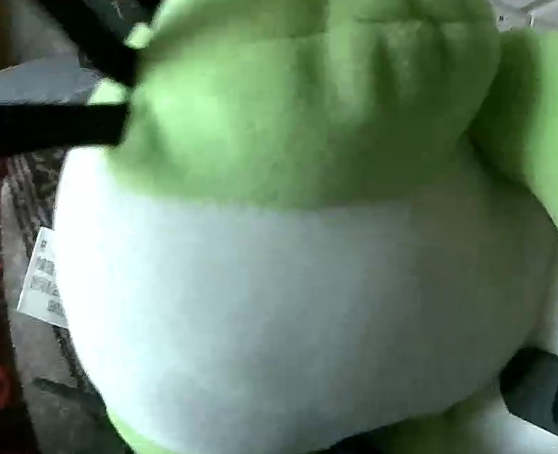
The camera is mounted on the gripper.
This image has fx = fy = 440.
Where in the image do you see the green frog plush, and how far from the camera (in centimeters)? column 299, row 220, 6.8 cm
